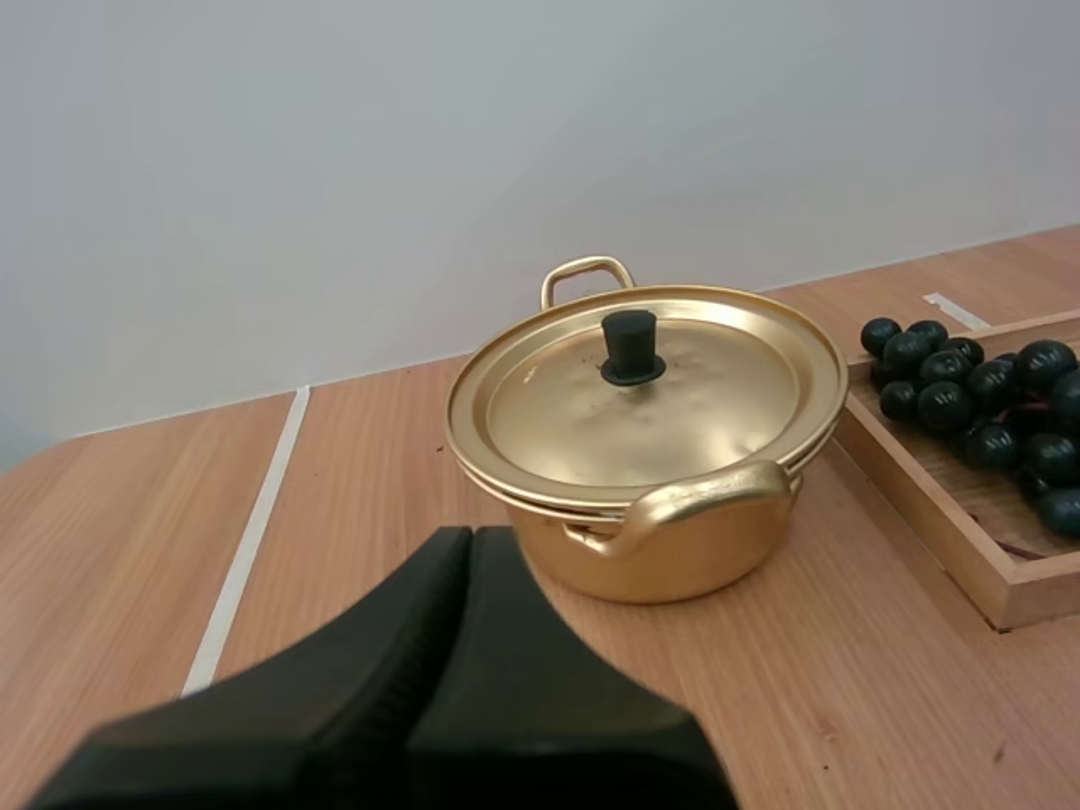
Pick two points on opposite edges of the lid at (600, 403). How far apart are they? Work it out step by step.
Real size: about 16.8 cm
Edges: (449, 442), (832, 344)
Apparent size = sqrt((832 - 449)^2 + (442 - 344)^2) = 395 px
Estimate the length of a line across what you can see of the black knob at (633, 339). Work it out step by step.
Real size: about 3.0 cm
Edges: (633, 311), (633, 383)
Apparent size = 383 - 311 = 72 px
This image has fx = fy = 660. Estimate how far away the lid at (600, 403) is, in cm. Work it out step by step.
Distance = focal length * real size / apparent size = 660 * 16.8 / 395 = 28.1 cm
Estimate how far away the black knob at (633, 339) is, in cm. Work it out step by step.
Distance = focal length * real size / apparent size = 660 * 3.0 / 72 = 27.5 cm
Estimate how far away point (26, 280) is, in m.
0.43
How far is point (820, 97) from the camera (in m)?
0.43
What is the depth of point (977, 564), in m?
0.24
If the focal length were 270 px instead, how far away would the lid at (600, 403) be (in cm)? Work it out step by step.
Distance = focal length * real size / apparent size = 270 * 16.8 / 395 = 11.5 cm
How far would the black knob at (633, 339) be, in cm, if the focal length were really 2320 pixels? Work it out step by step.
Distance = focal length * real size / apparent size = 2320 * 3.0 / 72 = 96.7 cm
